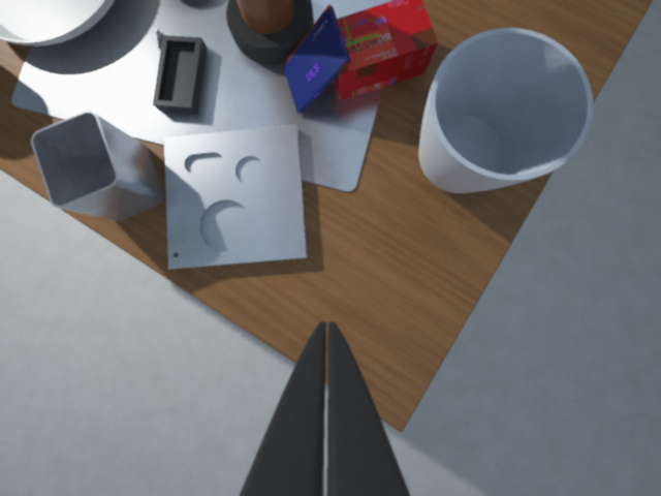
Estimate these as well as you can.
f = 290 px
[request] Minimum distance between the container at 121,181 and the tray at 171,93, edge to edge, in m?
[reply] 0.04
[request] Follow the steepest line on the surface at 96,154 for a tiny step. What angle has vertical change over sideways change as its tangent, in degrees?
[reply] 89
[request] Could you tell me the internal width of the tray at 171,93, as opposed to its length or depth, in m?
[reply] 0.03
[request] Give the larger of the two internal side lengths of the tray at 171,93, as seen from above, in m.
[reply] 0.07
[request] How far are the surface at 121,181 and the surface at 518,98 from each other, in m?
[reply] 0.35
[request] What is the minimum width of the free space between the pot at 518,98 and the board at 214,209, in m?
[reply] 0.12
